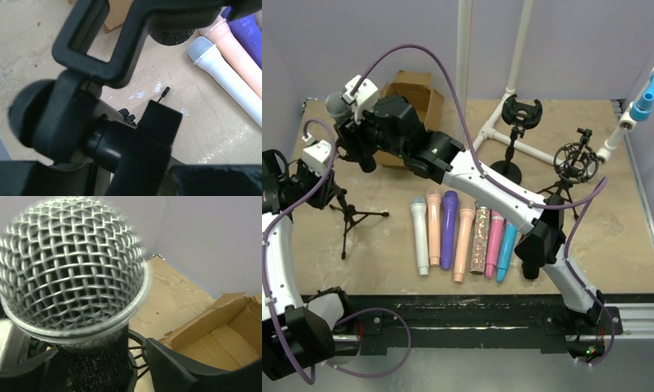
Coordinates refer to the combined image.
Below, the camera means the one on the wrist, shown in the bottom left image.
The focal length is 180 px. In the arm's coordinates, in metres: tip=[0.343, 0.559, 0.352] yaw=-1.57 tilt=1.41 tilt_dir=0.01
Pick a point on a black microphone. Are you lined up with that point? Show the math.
Black microphone: at (70, 268)
Going straight down, the gripper lands at: (109, 339)
Offset right in the image ≈ -0.014 m
Offset up in the image ≈ -0.004 m
Image right, in the arm's axes = (cos(yaw), sin(yaw)) = (cos(-1.57), sin(-1.57)) = (0.001, -1.000)
Image up, in the arm's axes = (-sin(yaw), cos(yaw)) = (1.000, 0.001)
Move = offset right × image right + offset up × image up = -0.014 × (0.001, -1.000) + (-0.004) × (1.000, 0.001) = (-0.004, 0.014) m
Goal = tip + move = (0.343, 0.559) + (-0.004, 0.014) = (0.339, 0.573) m
Distance to move = √((-0.004)² + 0.014²) = 0.015 m
Lined up (within 0.02 m)? 0.015 < 0.02, so yes
